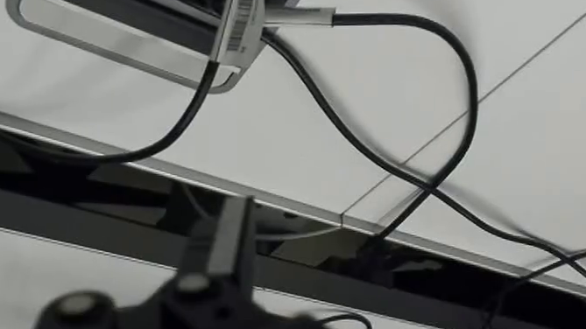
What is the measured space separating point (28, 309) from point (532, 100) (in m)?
0.506

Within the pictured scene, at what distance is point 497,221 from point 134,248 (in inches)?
13.27

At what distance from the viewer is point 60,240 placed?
1.842ft

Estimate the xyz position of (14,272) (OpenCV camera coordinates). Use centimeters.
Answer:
(-25.3, 9.8, 59.3)

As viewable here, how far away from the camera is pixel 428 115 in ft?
1.602

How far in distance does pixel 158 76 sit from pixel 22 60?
0.093 meters

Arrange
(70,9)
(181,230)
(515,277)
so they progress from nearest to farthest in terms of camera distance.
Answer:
(70,9) → (181,230) → (515,277)

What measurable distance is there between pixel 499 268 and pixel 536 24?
1.034 feet

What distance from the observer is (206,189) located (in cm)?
56.2

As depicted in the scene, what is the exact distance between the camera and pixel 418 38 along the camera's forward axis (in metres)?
0.431

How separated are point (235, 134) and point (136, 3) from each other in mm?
140

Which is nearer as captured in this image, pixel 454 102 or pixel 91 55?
pixel 91 55

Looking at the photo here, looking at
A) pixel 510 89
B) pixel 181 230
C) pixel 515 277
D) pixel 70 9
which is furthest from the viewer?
pixel 515 277

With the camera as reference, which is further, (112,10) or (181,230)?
(181,230)

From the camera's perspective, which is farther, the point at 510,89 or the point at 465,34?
the point at 510,89

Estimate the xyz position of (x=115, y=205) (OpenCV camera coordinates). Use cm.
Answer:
(-16.0, 3.6, 58.3)

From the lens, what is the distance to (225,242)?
13.2cm

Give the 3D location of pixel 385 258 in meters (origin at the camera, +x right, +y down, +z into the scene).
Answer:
(0.094, 0.095, 0.647)

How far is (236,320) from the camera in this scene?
0.105 m

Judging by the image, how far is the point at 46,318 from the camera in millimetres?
103

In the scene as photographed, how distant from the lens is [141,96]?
474 mm

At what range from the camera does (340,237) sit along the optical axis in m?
0.613

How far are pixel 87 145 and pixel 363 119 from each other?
219 millimetres
